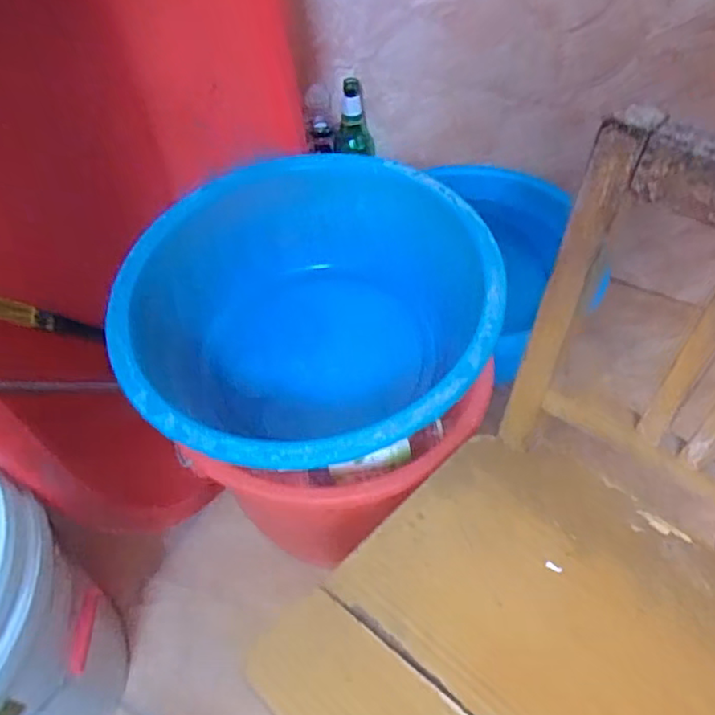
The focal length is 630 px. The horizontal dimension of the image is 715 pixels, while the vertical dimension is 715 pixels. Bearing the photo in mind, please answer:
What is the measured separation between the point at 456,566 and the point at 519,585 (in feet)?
0.154

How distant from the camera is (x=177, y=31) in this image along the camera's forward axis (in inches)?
38.56

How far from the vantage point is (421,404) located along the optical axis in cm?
48.8

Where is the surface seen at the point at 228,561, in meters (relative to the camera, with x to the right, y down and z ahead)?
(-0.165, 0.260, 0.808)

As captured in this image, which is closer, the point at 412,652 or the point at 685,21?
the point at 412,652

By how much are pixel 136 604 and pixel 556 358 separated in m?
0.625

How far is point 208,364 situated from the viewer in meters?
0.646

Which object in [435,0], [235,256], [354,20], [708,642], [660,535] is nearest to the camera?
[708,642]

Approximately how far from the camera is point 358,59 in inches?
42.14

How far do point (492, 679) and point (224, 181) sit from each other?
1.664ft

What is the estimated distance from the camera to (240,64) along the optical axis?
1.081 meters

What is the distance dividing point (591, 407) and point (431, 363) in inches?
10.01

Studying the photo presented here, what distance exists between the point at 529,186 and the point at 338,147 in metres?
0.348

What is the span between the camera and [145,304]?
1.993 ft

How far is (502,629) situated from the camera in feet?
1.468

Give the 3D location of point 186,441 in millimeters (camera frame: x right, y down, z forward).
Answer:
(-132, 65, 489)

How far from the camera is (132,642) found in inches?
30.17

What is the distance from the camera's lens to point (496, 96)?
0.992 meters

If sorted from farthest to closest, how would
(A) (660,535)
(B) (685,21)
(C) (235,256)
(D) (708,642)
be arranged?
1. (B) (685,21)
2. (C) (235,256)
3. (A) (660,535)
4. (D) (708,642)

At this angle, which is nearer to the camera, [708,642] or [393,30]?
[708,642]

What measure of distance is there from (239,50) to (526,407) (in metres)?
0.848

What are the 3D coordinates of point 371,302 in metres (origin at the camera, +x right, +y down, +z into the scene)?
(0.016, -0.064, 0.731)

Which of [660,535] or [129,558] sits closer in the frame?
[660,535]
